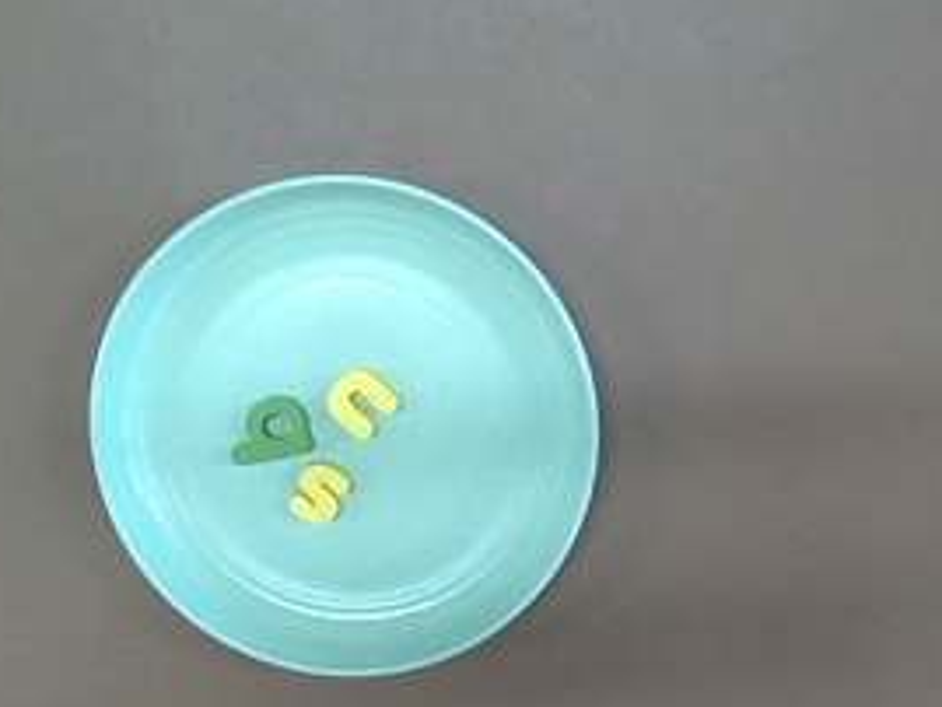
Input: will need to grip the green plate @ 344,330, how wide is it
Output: 0.199 m.
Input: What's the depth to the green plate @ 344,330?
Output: 0.534 m.
